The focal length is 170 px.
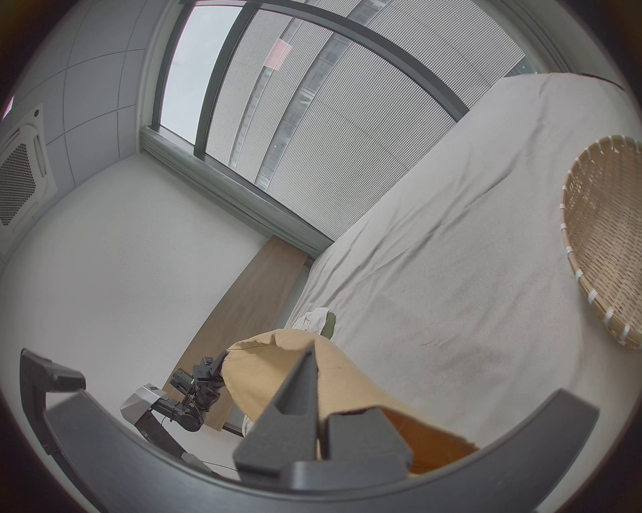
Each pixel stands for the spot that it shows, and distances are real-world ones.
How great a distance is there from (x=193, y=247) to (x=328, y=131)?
1.34m

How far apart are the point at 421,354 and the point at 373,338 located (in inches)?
6.19

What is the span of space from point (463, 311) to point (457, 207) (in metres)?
0.30

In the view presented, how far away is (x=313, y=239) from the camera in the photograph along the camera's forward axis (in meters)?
1.53

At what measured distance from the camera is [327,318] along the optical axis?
68.5 cm

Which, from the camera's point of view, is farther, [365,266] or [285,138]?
[285,138]

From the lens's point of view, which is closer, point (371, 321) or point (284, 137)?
point (371, 321)

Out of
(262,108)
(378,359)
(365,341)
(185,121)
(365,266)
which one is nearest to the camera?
(378,359)

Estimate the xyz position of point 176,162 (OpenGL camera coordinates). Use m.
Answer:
(-1.408, 0.931, -1.260)

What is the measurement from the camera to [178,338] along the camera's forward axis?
82.0 cm

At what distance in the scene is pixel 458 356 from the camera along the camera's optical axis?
210 millimetres

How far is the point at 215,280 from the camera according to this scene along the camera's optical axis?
1.15 metres

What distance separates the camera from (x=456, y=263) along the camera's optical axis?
0.32 meters

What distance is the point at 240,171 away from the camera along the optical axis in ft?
4.69

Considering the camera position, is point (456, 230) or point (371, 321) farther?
point (371, 321)

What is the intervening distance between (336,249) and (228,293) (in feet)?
2.75

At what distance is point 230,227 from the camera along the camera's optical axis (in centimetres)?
148.0

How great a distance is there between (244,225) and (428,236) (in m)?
1.55

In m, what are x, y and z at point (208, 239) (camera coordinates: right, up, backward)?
(-0.932, 0.149, -1.296)

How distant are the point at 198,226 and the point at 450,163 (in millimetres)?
1755

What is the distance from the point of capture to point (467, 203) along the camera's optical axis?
14.37 inches

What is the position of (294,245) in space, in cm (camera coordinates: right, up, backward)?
(-24.2, 11.7, -160.7)

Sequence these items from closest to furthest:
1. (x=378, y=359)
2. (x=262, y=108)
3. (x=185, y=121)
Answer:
(x=378, y=359) < (x=262, y=108) < (x=185, y=121)
